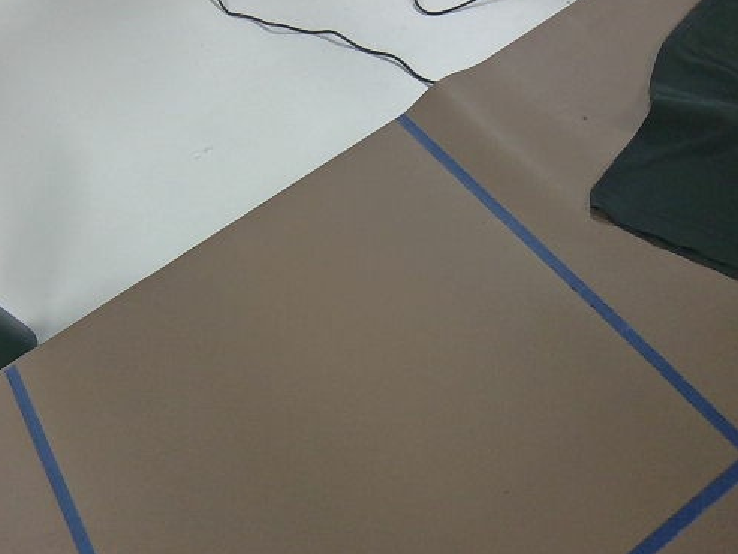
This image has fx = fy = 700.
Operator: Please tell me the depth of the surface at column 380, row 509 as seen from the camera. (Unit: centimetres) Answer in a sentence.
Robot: Looking through the camera, the surface at column 380, row 509 is about 47.6 centimetres away.
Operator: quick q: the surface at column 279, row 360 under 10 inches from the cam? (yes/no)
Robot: no
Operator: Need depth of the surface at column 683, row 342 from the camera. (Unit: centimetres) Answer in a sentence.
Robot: The surface at column 683, row 342 sits 49.9 centimetres from the camera.
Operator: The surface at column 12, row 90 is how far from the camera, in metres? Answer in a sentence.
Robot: The distance between the lens and the surface at column 12, row 90 is 0.918 metres.
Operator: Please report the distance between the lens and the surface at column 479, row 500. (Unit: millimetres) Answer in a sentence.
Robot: The surface at column 479, row 500 lies at roughly 468 millimetres from the camera.
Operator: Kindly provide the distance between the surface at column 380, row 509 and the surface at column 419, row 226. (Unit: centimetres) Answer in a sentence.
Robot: Going straight from the surface at column 380, row 509 to the surface at column 419, row 226 covers 23.1 centimetres.
